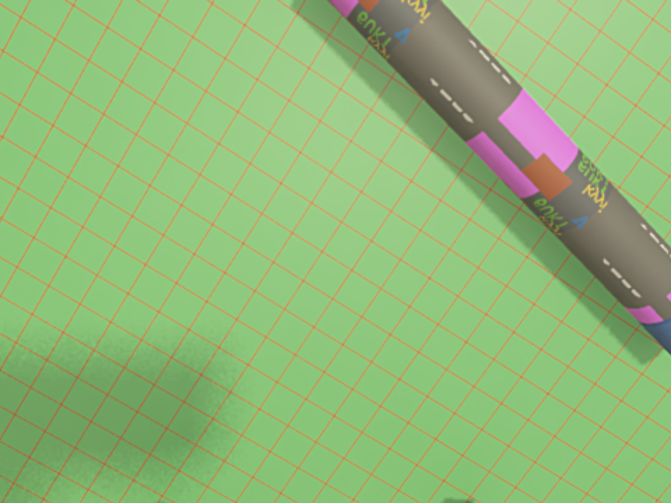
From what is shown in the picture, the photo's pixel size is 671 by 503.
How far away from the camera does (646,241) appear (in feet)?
0.425

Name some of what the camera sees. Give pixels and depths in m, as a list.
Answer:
- marker [545, 171]: 0.125 m

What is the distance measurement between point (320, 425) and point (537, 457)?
0.187 ft

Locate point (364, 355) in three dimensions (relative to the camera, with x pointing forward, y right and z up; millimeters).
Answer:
(148, 7, -26)

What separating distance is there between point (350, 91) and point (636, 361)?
9.8 centimetres

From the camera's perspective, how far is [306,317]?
14.6 centimetres

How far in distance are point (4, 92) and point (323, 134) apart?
2.88 inches

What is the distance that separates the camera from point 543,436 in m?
0.154

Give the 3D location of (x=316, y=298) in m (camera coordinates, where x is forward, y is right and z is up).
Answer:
(0.145, -0.005, -0.011)

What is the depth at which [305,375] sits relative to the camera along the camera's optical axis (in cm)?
14.8

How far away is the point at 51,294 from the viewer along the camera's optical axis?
0.142m

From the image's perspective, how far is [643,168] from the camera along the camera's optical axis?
14.2 cm

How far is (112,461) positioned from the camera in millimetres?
150

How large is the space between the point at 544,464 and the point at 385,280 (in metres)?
0.065

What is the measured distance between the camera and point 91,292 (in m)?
0.142
